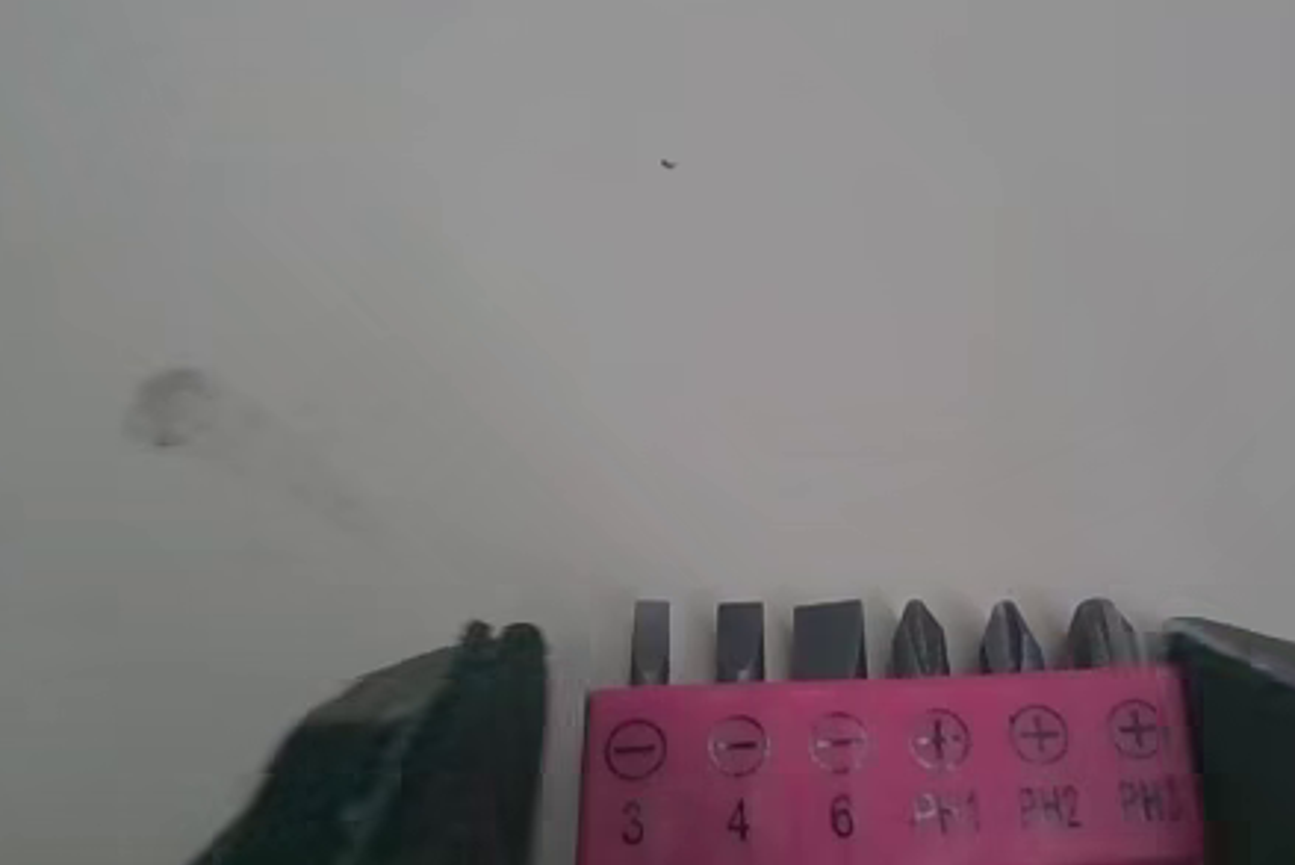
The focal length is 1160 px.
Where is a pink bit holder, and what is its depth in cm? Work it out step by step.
Pixel: (895, 786)
Endpoints: (582, 797), (1192, 772)
Size in the image = √((1192 − 582)² + (797 − 772)²) = 611 px
Physical size ≈ 4.7 cm
Depth = focal length × physical size ÷ size in the image = 1160 × 4.7 ÷ 611 = 8.9 cm
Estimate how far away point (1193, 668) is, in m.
0.09
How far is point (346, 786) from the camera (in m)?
0.07
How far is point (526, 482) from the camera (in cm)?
10.8
